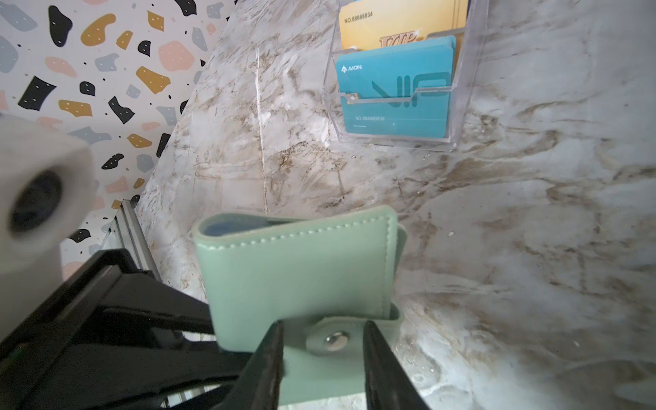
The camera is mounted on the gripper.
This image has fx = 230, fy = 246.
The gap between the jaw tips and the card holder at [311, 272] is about 0.029 m.
